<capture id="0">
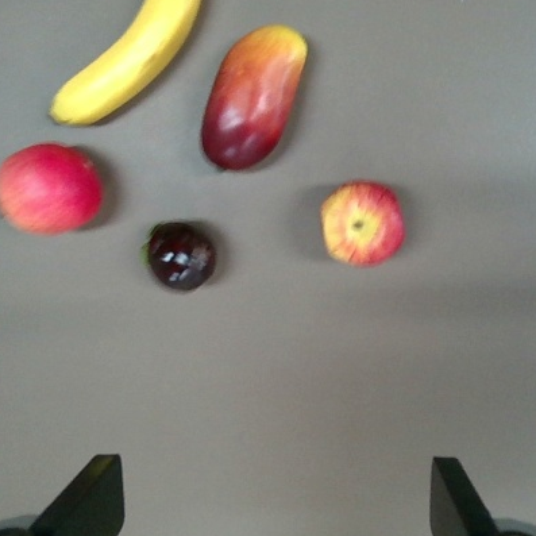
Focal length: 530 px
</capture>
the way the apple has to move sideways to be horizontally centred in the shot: left.
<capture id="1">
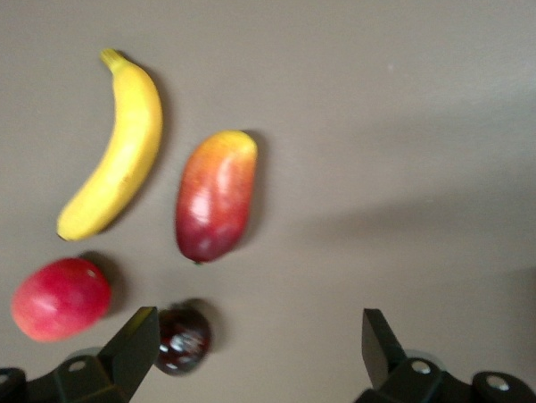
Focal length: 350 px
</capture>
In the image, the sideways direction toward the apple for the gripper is left.
